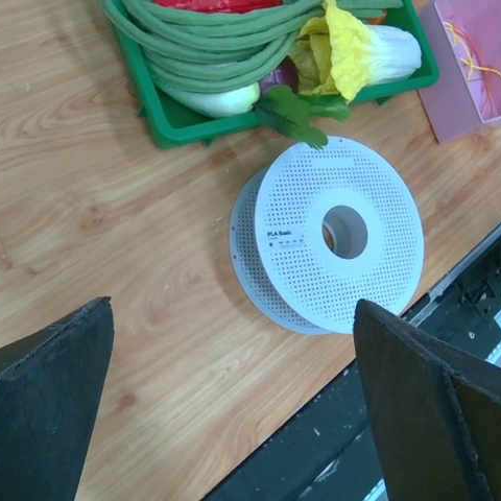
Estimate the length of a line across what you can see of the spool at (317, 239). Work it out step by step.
Real size ≈ 20.7 cm
Endpoints: (236, 272), (414, 202)
Apparent size = √((414 - 236)² + (272 - 202)²) = 191 px
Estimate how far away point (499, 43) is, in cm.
64.0
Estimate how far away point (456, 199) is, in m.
0.61
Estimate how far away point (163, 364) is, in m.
0.42
